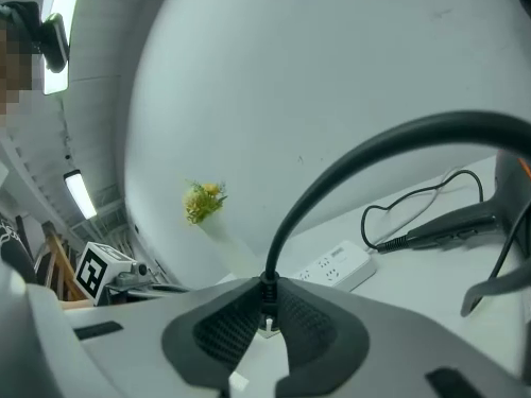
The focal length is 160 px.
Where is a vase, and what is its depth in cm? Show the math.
Location: (232, 251)
Edges: (219, 257), (239, 240)
Size in the image = √((239 - 219)² + (257 - 240)²) = 26 px
Real size ≈ 8.2 cm
Depth = focal length · real size / size in the image = 160 · 8.2 / 26 = 50.5 cm
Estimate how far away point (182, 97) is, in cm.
64.8
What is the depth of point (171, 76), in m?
0.63
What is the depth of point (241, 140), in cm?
57.9
